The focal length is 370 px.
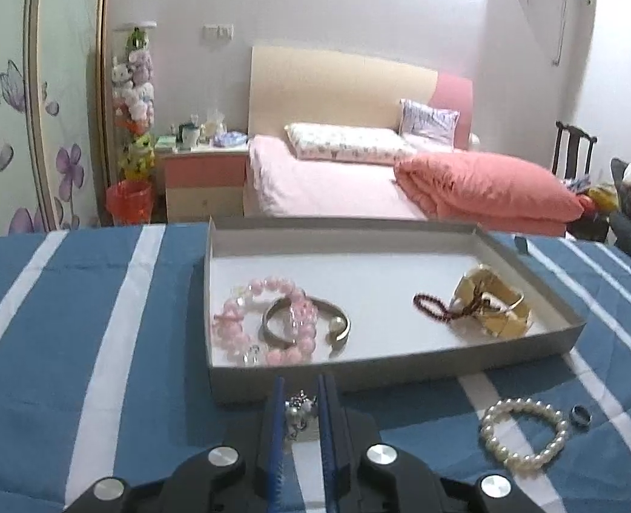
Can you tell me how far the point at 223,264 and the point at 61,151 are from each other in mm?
1519

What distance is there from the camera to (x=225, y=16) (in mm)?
1776

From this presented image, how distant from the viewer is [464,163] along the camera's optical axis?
1.324 meters

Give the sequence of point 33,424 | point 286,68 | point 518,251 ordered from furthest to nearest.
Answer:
point 286,68
point 518,251
point 33,424

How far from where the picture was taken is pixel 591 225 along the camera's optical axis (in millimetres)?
2013

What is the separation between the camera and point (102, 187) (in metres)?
1.932

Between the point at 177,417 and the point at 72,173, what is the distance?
1.751 m

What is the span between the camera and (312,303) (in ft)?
1.000

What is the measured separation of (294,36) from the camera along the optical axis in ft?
6.315

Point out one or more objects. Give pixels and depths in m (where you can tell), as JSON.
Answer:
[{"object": "small silver pearl earring", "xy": [298, 413], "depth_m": 0.200}, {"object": "pink bead bracelet", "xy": [243, 316]}, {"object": "dark ring", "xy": [580, 417]}, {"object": "pearl bracelet", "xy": [524, 433]}, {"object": "metal bangle", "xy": [275, 340]}, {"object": "bed", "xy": [363, 183], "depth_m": 1.604}]

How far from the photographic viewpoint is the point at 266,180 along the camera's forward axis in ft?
5.053

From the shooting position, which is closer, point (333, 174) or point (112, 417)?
point (112, 417)

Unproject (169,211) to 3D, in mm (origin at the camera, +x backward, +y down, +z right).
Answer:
(-1933, -262, -796)

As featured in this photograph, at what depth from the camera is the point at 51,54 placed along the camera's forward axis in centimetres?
108.8

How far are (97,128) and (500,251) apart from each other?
7.115ft

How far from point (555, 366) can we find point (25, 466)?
41.0 cm

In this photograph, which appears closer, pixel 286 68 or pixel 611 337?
pixel 611 337

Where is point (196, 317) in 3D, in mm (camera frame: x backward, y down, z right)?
(-287, 48, -96)
